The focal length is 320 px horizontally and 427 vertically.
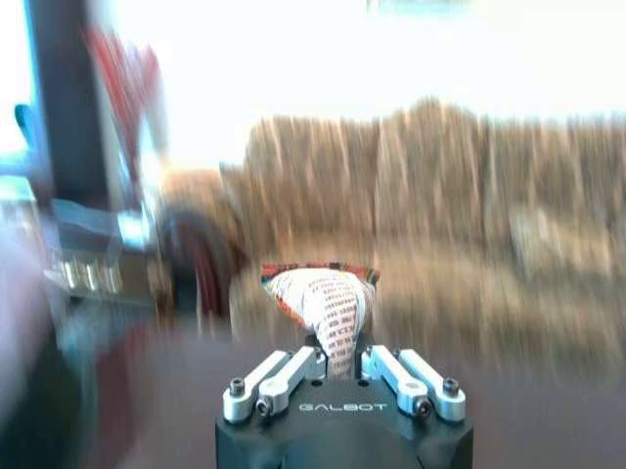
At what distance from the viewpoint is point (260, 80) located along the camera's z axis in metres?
1.21

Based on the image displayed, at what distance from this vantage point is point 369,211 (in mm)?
1006

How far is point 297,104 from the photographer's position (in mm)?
1169

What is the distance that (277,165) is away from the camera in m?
1.06

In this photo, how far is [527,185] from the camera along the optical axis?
0.90 metres

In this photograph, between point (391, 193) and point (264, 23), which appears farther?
point (264, 23)

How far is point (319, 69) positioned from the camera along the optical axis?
114.3 centimetres

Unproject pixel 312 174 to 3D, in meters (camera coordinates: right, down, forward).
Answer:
(-0.015, -0.157, 1.037)

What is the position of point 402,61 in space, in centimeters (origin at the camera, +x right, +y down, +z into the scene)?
(28.9, -45.1, 107.3)

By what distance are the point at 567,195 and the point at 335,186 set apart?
0.65 metres

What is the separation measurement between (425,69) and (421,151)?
0.827ft

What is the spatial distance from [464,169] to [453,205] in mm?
86

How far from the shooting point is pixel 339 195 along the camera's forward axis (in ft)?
3.34

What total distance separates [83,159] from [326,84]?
1.25 meters

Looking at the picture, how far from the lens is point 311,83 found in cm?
115.3

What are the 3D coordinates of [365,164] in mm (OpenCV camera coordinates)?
(155, -178, 1020)

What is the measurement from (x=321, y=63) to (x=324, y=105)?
111mm

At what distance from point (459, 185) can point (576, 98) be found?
0.41 meters

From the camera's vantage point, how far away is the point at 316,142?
1046 mm

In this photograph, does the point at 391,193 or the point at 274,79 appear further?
the point at 274,79
